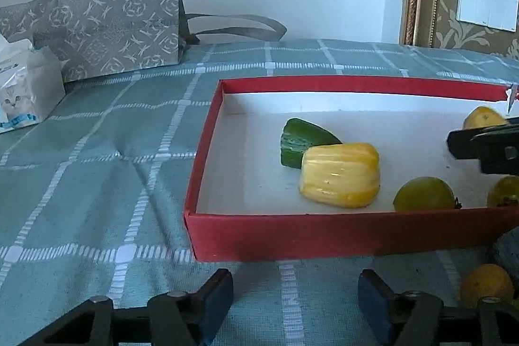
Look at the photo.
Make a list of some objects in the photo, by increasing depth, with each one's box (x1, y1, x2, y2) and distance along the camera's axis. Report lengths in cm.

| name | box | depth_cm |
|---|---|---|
| brown round fruit | [460, 264, 514, 308] | 14.7 |
| green round fruit | [393, 177, 459, 212] | 18.6 |
| yellow corn piece | [299, 143, 380, 208] | 20.3 |
| brown round fruit | [463, 106, 507, 129] | 21.2 |
| green cucumber | [281, 118, 342, 169] | 22.9 |

